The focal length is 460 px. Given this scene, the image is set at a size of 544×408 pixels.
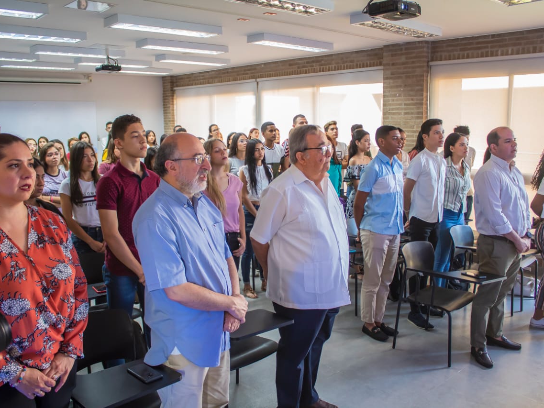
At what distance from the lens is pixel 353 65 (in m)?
8.73

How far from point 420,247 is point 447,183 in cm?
121

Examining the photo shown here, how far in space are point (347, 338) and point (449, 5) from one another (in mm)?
3899

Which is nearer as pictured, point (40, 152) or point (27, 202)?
point (27, 202)

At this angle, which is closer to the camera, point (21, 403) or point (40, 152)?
point (21, 403)

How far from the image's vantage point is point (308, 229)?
7.68ft

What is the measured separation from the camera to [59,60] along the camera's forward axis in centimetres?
994

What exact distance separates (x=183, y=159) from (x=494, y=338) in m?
2.97

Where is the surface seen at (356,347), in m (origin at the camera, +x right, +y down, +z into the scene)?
(0.66, 1.12, 3.60)

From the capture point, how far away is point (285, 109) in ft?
33.9

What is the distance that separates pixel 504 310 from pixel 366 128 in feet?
18.8

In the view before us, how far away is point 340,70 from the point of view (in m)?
8.98

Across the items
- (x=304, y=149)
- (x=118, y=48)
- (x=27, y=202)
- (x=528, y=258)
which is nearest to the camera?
(x=304, y=149)

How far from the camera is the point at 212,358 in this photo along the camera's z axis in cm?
181

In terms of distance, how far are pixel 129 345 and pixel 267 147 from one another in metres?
4.00

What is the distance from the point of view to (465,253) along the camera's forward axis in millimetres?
4679

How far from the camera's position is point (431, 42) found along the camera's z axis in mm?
7519

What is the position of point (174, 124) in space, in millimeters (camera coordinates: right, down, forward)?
(-2946, -2397, 13960)

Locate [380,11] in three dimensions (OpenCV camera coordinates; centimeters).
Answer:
(106, -188, 454)

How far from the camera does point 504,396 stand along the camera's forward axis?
114 inches

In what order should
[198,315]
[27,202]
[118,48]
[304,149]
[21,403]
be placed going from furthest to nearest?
[118,48] > [27,202] > [304,149] > [198,315] > [21,403]

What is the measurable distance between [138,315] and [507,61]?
6365mm

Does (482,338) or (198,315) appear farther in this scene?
(482,338)
